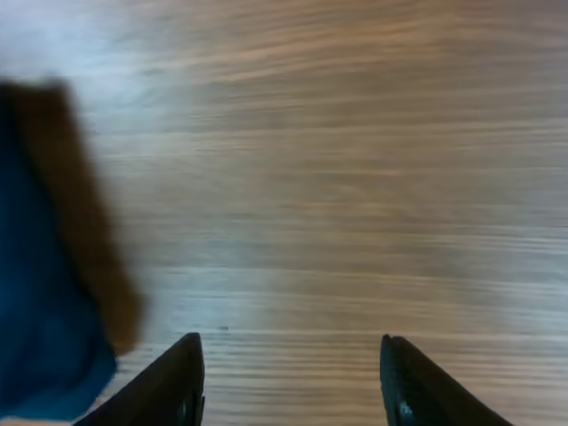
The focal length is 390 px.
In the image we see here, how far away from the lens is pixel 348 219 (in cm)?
16.3

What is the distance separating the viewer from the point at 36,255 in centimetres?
16.8

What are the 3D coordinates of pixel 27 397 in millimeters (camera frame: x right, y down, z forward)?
(-112, 80, 171)

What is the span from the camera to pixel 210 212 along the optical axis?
0.175 m

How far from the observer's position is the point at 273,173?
0.163 metres

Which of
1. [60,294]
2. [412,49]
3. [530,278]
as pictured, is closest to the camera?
[412,49]

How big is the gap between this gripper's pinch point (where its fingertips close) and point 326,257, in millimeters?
80

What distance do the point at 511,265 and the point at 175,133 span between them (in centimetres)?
15.3

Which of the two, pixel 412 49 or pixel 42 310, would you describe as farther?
pixel 42 310

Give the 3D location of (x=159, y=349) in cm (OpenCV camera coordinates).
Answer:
(-6.7, 7.4, 20.9)

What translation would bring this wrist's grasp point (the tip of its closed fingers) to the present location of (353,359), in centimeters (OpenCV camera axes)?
(3.0, 3.7, 9.3)

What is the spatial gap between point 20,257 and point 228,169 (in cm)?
9.3

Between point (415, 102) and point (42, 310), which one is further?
point (42, 310)

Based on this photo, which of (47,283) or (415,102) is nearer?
(415,102)

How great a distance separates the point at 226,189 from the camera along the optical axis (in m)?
0.170

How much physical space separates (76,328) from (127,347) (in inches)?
1.62

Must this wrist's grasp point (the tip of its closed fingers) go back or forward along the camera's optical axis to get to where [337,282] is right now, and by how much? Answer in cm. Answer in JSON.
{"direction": "forward", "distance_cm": 8.0}

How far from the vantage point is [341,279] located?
6.84 inches

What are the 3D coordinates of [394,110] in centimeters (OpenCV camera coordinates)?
(4.2, -3.9, 14.5)

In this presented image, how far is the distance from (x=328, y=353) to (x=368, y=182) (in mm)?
89

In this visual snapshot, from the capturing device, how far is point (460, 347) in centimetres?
17.4

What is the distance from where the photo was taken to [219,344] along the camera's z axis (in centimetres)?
20.0

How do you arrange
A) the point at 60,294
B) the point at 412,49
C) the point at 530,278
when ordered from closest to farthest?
the point at 412,49, the point at 530,278, the point at 60,294

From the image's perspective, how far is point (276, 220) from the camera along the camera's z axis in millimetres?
170

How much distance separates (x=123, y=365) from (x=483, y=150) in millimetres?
212

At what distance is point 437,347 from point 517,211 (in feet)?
0.239

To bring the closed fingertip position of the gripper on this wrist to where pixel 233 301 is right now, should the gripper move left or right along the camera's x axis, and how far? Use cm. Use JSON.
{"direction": "left", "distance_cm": 2.8}
